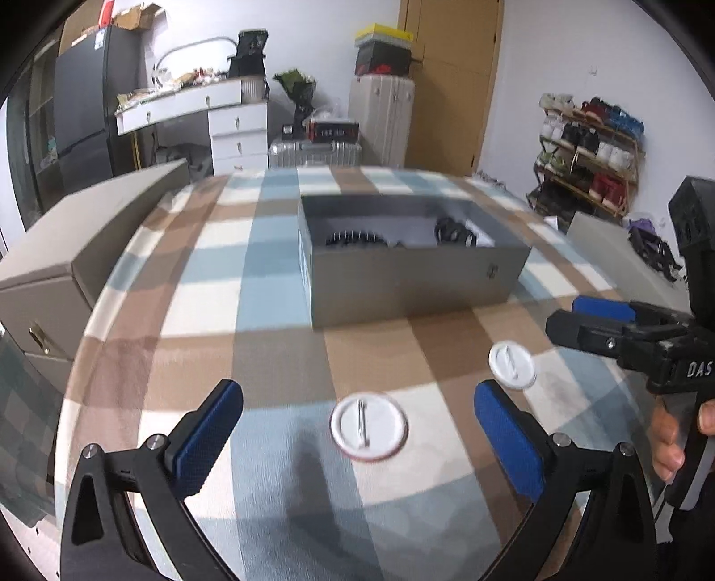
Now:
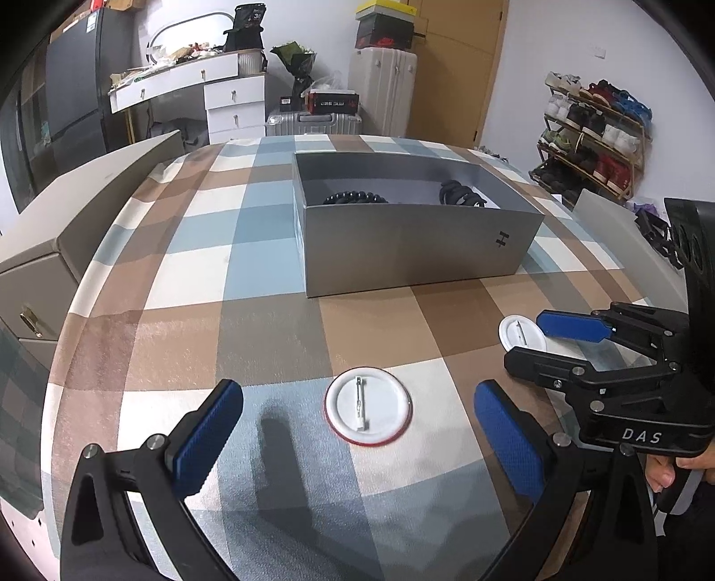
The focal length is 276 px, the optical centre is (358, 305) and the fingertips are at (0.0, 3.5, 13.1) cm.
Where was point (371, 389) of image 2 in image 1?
[371, 411]
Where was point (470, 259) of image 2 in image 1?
[462, 292]
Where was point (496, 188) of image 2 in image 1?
[488, 223]
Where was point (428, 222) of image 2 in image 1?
[423, 261]
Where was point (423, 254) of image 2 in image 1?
[418, 290]
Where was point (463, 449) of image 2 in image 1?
[455, 464]
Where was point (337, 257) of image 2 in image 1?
[340, 294]
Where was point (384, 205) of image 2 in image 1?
[383, 245]
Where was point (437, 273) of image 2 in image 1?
[432, 305]
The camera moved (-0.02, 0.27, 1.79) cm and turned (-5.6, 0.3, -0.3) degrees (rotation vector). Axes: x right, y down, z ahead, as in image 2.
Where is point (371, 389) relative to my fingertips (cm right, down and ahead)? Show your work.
In image 1: (371, 411)
Lens distortion: small
Corrected for the turn = (371, 411) rotated by (5.6, -0.3, 0.3) degrees = (369, 381)
Shift in y = 381 - 389 = -8 px, too small to triangulate
Depth: about 13.4 cm
Right of the camera = (x - centre x) * depth / focal length = (371 - 358) * 13.4 / 276 = 0.6 cm
Down from the camera = (y - centre y) * depth / focal length = (389 - 305) * 13.4 / 276 = 4.1 cm
Offset = (right, down, depth) - fingertips = (0.6, 4.1, 13.4) - (0.0, 3.5, 13.1) = (0.6, 0.6, 0.3) cm
Between the fingers? yes
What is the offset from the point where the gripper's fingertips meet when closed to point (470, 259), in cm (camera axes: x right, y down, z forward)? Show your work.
In image 1: (462, 292)
Lens distortion: small
Corrected for the turn = (462, 292) rotated by (5.6, -0.3, 0.3) degrees = (461, 265)
Shift in x = 461 - 470 = -9 px, too small to triangulate
Depth: about 18.7 cm
Right of the camera: about 8.2 cm
Down from the camera: about -3.4 cm
Offset = (right, down, depth) - fingertips = (8.2, -3.4, 18.7) - (0.0, 3.5, 13.1) = (8.2, -6.9, 5.6) cm
Between the fingers? no
